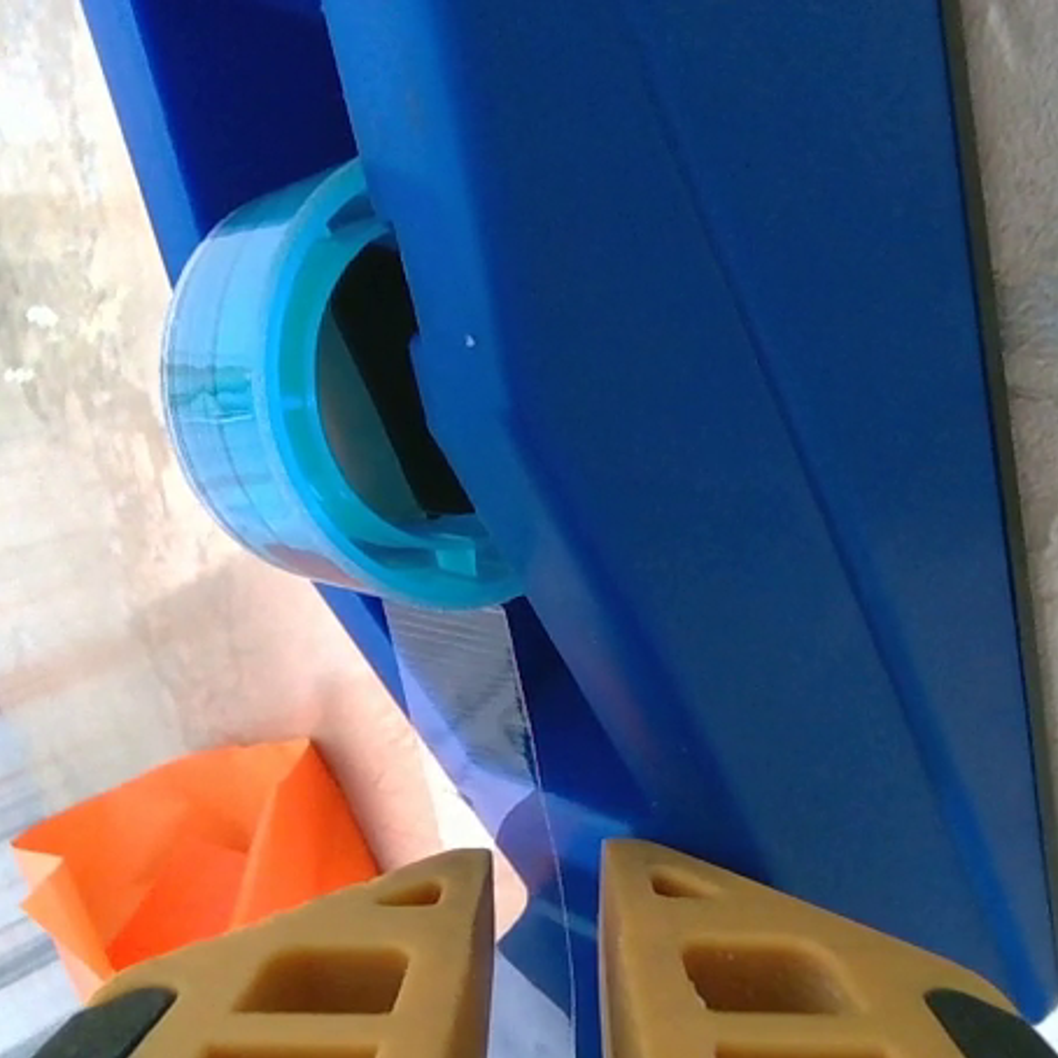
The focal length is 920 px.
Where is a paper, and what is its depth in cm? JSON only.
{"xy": [227, 837], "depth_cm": 36.9}
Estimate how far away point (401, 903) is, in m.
0.08
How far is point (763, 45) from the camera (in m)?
0.07
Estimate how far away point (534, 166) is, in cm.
6.2
